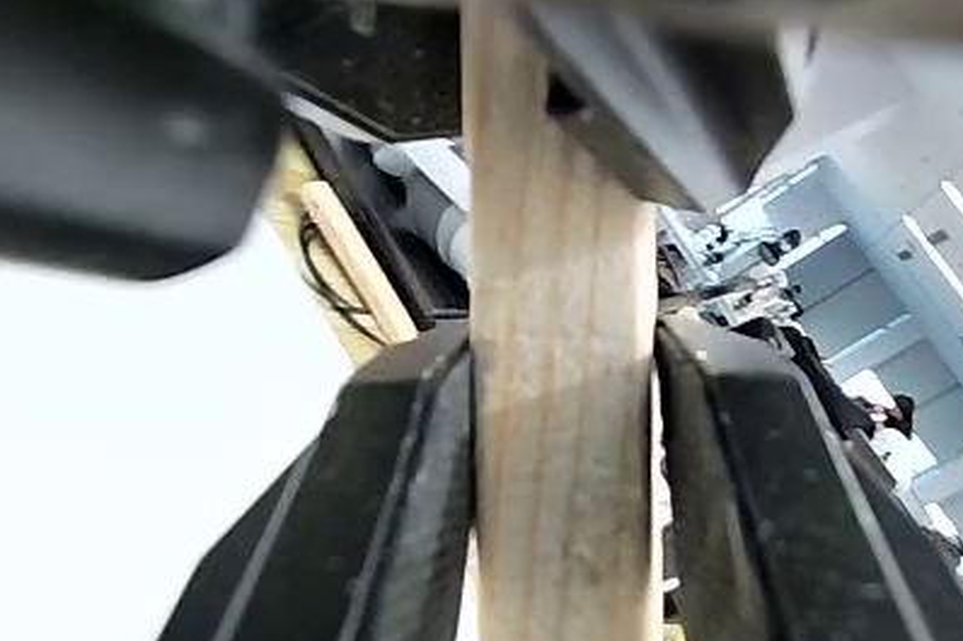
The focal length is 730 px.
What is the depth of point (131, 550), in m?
0.251
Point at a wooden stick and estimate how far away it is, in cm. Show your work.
Location: (562, 301)
Opposite edges: (477, 420), (647, 416)
Span in pixels = sqrt((647 - 477)**2 + (420 - 416)**2) = 170 px
Real span ~ 2.0 cm
Depth = focal length * real span / span in pixels = 730 * 2.0 / 170 = 8.6 cm
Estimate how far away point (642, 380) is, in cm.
8.7
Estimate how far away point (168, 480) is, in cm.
28.0
